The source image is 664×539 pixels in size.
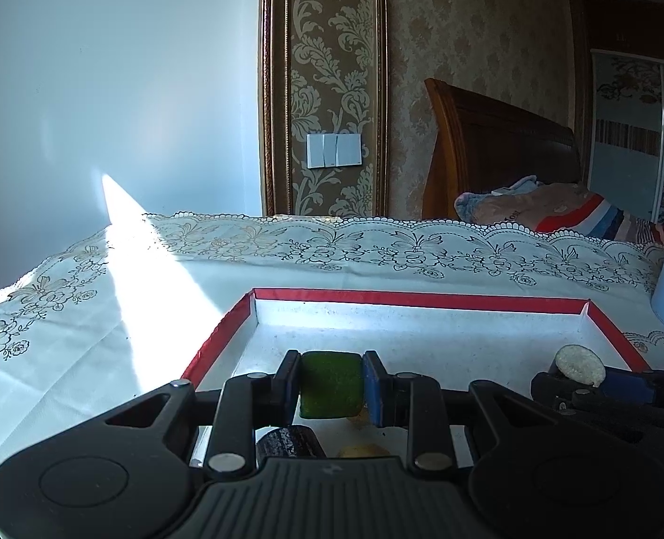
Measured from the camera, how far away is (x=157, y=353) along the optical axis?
0.255 meters

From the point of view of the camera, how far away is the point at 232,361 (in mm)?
244

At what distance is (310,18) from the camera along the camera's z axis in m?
0.719

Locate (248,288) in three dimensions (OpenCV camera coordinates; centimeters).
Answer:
(-8.7, 2.0, 36.3)

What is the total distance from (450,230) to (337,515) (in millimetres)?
535

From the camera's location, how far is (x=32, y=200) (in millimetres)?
562

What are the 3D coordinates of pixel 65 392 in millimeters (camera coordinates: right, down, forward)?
(-201, 92, 198)

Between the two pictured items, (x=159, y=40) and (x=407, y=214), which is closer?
(x=159, y=40)

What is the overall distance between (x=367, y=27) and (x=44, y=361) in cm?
103.0

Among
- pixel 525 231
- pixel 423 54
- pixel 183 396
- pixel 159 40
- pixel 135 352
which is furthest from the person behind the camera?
pixel 423 54

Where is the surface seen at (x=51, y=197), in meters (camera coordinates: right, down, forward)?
(-0.624, -0.165, 0.588)

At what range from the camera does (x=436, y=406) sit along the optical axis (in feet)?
0.272

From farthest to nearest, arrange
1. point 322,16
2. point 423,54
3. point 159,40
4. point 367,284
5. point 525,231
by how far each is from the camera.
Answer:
point 423,54 > point 322,16 > point 159,40 > point 525,231 > point 367,284

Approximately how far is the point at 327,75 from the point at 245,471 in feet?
3.029

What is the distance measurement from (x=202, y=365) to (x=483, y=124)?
1.338 m

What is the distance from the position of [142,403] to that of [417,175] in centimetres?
120.6

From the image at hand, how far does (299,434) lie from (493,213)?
103.5 centimetres

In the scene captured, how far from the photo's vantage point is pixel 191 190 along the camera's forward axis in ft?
2.540

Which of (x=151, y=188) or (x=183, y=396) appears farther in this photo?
(x=151, y=188)

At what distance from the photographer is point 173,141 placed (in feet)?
2.334

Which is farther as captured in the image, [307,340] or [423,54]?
[423,54]

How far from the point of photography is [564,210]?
1152 mm

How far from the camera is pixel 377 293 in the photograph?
0.939 feet
